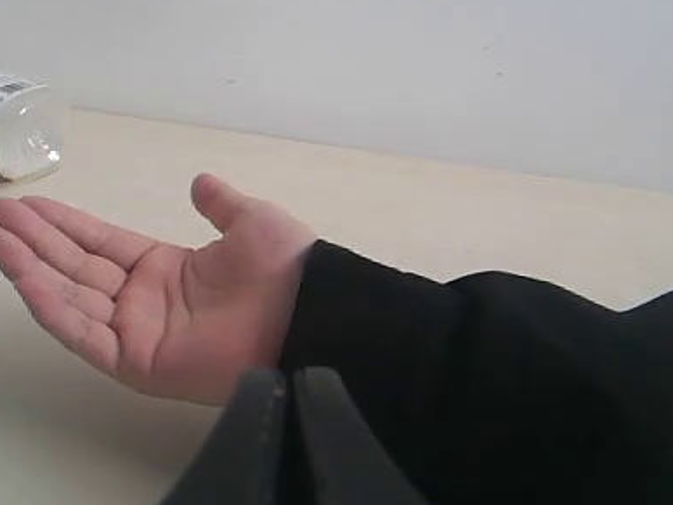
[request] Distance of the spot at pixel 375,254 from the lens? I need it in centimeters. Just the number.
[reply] 56.1
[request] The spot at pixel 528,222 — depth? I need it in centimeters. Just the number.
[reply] 62.8
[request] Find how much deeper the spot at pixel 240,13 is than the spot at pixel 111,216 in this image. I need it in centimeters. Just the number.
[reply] 10.1
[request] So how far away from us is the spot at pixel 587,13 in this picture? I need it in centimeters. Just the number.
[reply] 63.5
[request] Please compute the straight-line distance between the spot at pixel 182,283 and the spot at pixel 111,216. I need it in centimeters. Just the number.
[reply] 25.3
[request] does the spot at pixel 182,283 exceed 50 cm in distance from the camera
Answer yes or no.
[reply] no
